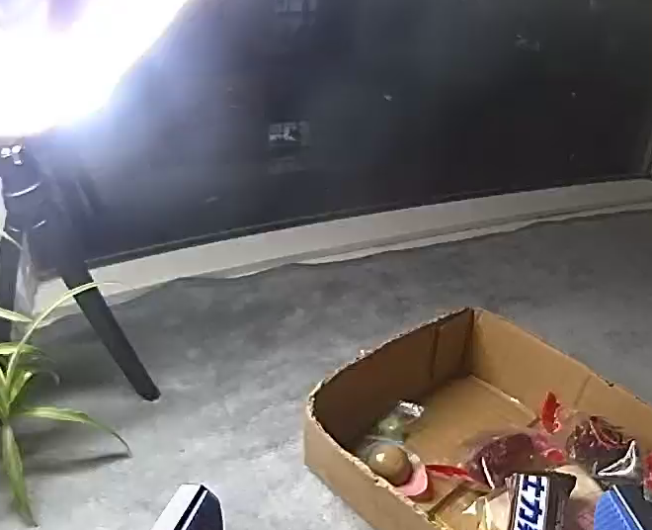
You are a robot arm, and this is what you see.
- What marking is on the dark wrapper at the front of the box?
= It has bold white characters on a blue background.
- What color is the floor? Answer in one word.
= Gray
- Tell me how far into the scene the spot at pixel (422, 273) sits, measured from the camera. I need it in centimeters.
= 56.9
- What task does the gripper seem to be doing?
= Picking or placing packaged items in a box
